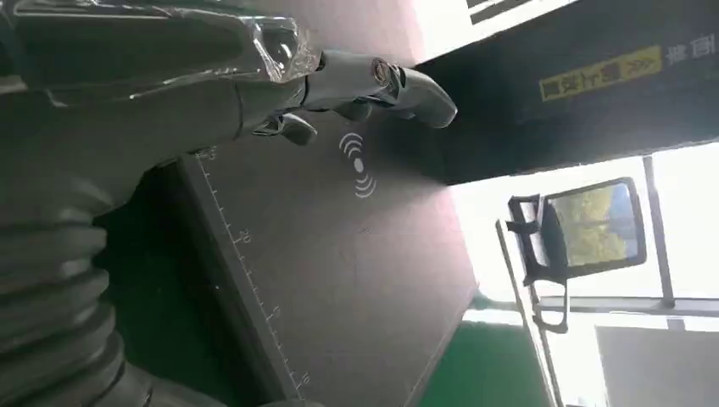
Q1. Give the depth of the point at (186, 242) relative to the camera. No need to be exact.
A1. around 0.19 meters

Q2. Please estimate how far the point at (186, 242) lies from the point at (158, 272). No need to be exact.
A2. around 0.02 meters

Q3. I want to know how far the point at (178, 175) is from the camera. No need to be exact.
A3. around 0.18 meters

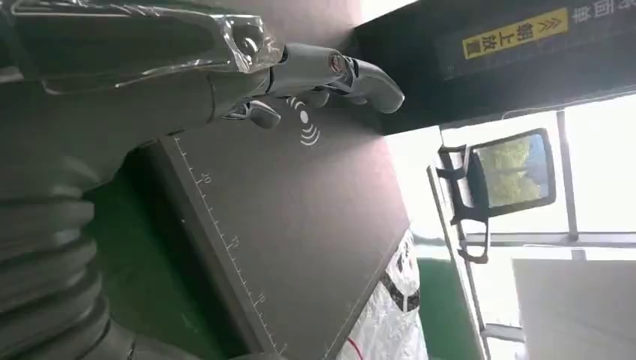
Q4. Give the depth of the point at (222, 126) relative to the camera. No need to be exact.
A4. around 0.23 meters

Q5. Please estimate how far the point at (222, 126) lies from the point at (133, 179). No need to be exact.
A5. around 0.07 meters

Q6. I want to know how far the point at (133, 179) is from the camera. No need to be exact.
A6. around 0.20 meters

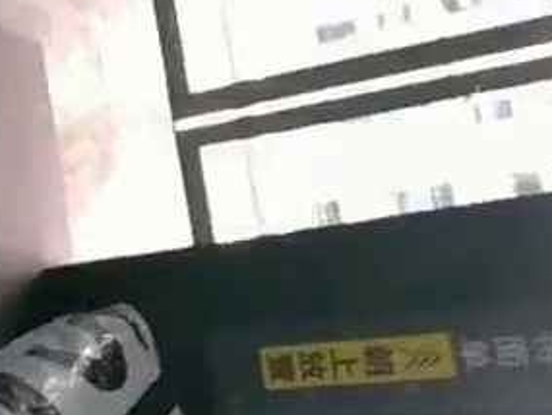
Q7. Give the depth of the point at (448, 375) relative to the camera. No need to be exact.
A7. around 0.42 meters

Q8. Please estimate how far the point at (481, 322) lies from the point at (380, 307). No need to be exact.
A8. around 0.05 meters

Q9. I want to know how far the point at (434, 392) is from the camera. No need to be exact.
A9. around 0.42 meters

